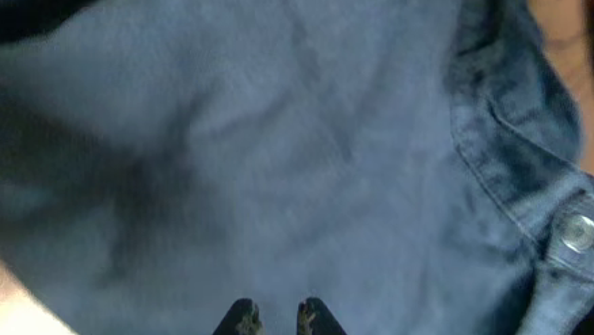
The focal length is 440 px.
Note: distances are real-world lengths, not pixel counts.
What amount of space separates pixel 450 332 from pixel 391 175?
0.329ft

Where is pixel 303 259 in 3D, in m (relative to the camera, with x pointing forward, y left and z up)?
(0.198, -0.002, -0.041)

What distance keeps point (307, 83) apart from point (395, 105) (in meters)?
0.059

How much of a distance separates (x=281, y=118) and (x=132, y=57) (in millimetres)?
68

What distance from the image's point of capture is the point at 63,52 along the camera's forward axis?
138 mm

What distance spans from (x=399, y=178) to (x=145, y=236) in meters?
0.137

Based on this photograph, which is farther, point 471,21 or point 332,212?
point 471,21

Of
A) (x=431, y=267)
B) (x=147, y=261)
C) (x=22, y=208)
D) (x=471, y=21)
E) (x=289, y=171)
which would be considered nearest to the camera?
(x=22, y=208)

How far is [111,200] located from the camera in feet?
0.491

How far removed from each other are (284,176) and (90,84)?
0.283 feet

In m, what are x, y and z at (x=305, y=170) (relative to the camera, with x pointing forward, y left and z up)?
(0.200, -0.004, -0.001)

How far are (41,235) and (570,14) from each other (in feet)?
1.402

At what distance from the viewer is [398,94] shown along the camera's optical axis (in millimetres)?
239

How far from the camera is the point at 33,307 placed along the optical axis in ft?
0.446

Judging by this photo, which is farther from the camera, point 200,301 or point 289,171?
point 289,171

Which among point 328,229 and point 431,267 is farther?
point 431,267

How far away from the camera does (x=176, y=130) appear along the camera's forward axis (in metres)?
0.163

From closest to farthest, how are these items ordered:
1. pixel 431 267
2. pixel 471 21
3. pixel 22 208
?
1. pixel 22 208
2. pixel 431 267
3. pixel 471 21

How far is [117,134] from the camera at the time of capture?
0.150 metres

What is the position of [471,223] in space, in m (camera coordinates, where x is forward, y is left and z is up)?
(0.268, -0.104, -0.033)

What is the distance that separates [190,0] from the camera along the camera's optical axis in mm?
165

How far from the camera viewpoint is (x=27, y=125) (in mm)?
133

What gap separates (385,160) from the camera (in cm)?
23.1
